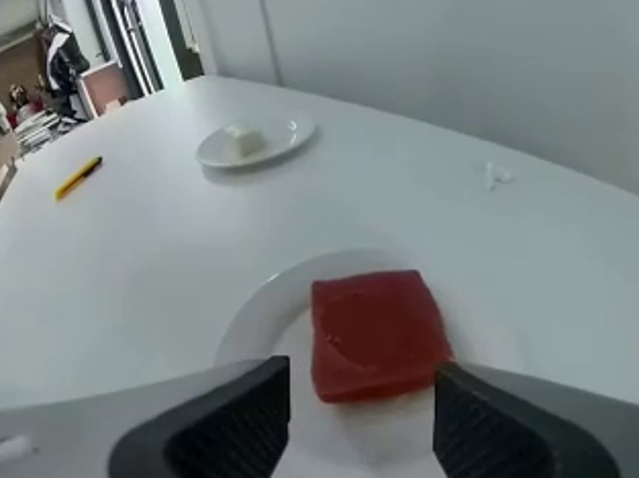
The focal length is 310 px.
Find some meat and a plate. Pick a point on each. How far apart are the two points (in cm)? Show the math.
Meat: at (374, 333), depth: about 13.4 cm
Plate: at (256, 315), depth: about 17.1 cm
Gap in the image plane: about 6.9 cm
Depth gap = 17.1 - 13.4 = 3.7 cm
Straight-line distance = sqrt(gap in the image plane^2 + depth gap^2) = sqrt(6.9^2 + 3.7^2) = 7.8 cm
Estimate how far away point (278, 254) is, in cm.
21.5
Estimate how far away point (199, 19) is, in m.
0.769
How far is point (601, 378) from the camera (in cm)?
12.1
